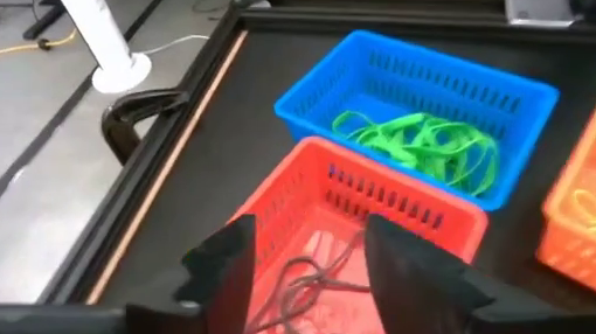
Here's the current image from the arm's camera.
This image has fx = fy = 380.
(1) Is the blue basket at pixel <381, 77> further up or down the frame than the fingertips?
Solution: Up
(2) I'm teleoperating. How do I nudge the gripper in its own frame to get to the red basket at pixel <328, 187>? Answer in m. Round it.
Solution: 0.02 meters right, 0.05 meters down and 0.14 meters forward
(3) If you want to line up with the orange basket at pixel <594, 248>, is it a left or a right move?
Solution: Right
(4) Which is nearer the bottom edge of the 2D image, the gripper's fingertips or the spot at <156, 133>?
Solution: The gripper's fingertips
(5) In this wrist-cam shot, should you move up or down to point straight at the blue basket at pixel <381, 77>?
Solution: Up
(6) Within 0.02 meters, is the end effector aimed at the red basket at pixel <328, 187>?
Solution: Nope
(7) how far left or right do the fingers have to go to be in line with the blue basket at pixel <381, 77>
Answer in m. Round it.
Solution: 0.07 meters right
